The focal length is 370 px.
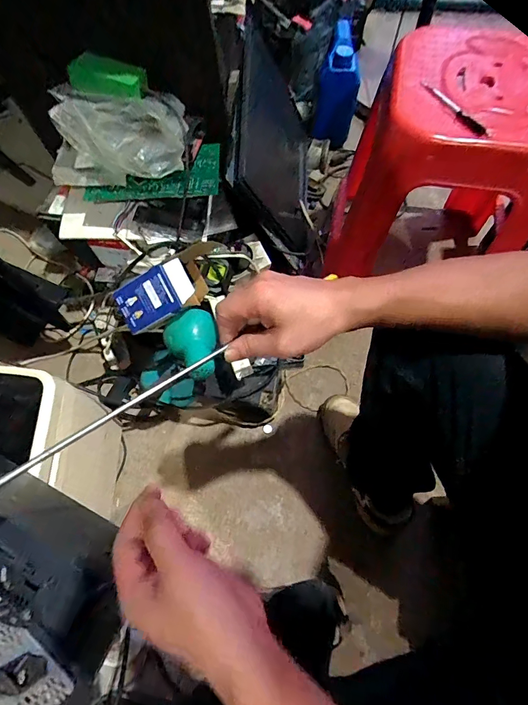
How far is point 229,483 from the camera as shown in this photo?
30.55 inches

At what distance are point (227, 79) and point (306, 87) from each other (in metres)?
0.19

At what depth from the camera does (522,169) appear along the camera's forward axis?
18.76 inches

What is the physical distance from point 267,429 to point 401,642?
43.2 centimetres

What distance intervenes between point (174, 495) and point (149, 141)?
2.187 feet

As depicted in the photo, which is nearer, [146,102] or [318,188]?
[146,102]

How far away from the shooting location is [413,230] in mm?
844

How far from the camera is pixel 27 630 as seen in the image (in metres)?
0.27

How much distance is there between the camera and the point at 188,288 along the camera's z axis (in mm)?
648

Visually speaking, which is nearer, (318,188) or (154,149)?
(154,149)

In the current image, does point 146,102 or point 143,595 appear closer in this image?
point 143,595

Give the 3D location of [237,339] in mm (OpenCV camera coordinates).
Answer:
(-25, -12, 356)

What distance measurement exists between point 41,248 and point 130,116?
0.50m

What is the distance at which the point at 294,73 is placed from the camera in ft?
2.49

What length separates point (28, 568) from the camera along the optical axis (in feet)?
1.01

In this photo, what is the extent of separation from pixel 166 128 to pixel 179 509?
70.8cm

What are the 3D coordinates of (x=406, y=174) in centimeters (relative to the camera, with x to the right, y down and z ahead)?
(20.2, -25.3, 53.2)

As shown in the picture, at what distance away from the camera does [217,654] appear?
0.23 meters

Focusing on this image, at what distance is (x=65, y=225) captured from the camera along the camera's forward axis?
0.69 meters

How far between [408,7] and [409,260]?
445 mm

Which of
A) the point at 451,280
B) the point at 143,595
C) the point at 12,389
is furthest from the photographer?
the point at 12,389

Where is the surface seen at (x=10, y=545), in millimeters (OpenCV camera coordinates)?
(-213, 163, 315)

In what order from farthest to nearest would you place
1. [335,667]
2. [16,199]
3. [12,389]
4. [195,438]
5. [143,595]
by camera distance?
[16,199] > [195,438] > [335,667] > [12,389] > [143,595]
